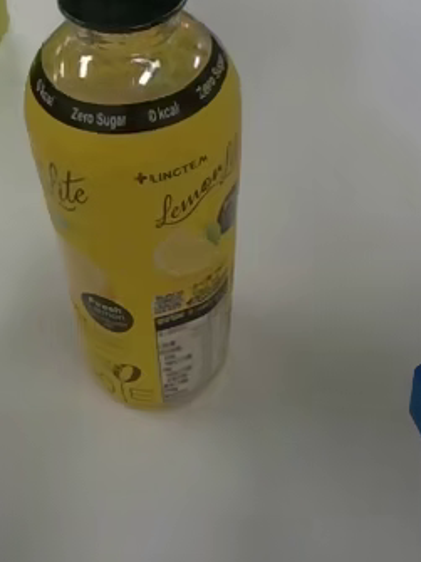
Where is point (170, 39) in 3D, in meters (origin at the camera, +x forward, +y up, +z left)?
(0.160, 0.061, 0.010)

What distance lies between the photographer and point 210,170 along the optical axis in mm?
181

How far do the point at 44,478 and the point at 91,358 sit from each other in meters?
0.051

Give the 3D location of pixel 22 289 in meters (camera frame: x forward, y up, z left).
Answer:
(0.327, -0.004, 0.094)

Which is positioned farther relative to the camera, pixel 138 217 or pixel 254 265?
pixel 254 265

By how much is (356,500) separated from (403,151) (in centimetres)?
20.3

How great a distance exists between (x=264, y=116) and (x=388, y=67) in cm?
9.8

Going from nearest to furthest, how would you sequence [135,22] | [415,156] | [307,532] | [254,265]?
[135,22] → [307,532] → [254,265] → [415,156]

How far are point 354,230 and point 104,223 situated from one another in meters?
0.197

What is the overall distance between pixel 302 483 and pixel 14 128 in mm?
262

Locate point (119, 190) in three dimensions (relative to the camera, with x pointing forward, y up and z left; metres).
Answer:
(0.174, 0.024, 0.024)

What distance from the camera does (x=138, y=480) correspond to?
27.6 centimetres

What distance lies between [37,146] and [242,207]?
0.194 metres

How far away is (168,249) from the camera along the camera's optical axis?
0.198m

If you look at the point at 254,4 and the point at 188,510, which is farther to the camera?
the point at 254,4

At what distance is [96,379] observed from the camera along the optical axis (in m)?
0.301

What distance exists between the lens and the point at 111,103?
16.0 centimetres

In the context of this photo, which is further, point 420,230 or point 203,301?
point 420,230

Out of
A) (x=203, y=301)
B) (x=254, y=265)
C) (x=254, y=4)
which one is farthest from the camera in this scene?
(x=254, y=4)

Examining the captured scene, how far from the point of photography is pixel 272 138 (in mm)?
390

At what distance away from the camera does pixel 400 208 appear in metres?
0.360

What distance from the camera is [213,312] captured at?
245 millimetres

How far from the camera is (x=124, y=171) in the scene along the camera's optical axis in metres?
0.168
